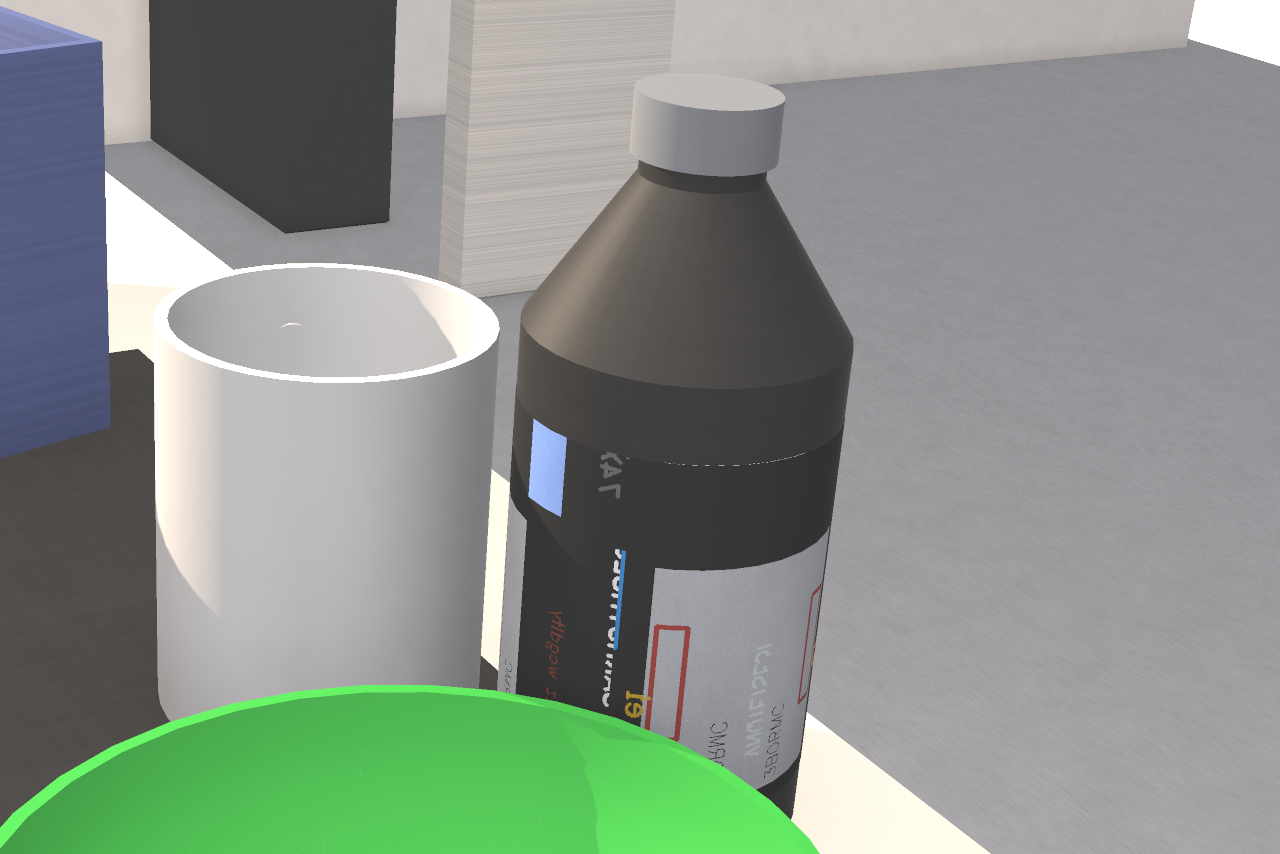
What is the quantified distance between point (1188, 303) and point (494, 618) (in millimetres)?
3174

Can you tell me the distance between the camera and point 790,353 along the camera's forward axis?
39.9 centimetres

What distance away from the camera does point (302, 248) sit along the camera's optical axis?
3.428 metres

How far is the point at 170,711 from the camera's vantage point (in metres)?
0.476

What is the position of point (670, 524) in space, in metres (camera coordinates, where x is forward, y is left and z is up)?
(0.402, -0.006, -0.019)

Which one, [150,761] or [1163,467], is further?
[1163,467]

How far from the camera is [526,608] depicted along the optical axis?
0.428m

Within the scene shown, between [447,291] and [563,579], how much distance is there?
3.90 inches

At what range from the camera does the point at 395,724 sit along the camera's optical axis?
42.1cm

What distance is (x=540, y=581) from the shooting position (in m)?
0.421

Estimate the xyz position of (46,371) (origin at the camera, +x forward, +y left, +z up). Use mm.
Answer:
(604, 176, 16)

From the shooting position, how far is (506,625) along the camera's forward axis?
440mm

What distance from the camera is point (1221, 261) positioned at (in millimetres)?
3788

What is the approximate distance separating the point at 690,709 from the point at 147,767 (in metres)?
0.109

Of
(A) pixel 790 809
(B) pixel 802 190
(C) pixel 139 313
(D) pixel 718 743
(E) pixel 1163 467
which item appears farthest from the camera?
(B) pixel 802 190

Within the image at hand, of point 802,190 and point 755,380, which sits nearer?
point 755,380

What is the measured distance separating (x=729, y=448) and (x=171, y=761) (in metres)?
0.125
